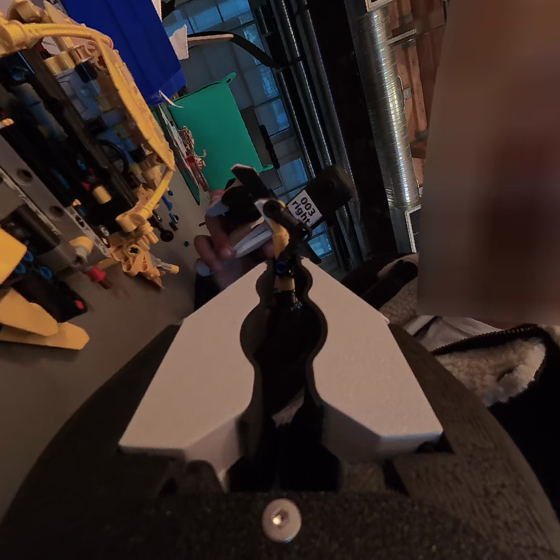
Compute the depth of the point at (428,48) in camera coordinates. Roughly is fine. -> roughly 371 centimeters
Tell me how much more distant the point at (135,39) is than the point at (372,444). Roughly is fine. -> roughly 39 centimeters
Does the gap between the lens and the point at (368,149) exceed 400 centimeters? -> yep
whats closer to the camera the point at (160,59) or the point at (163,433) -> the point at (163,433)
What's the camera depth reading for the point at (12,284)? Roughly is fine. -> roughly 11 centimeters
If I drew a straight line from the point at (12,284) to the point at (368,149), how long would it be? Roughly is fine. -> roughly 546 centimeters
